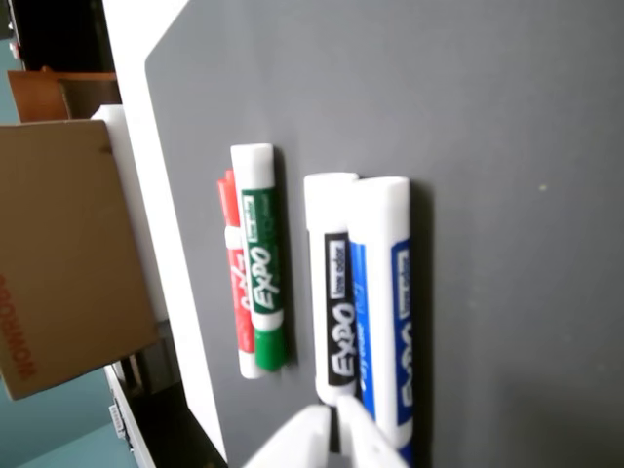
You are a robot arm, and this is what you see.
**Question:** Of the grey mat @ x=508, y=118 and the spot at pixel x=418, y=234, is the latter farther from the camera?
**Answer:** yes

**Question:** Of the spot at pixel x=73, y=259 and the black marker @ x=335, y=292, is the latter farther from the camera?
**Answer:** no

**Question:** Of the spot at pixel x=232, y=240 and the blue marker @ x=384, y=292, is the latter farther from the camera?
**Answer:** no

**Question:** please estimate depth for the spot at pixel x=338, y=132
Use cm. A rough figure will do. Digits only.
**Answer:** 12

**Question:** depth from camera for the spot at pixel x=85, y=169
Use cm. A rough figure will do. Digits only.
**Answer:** 58

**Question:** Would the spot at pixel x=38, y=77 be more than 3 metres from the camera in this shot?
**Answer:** no

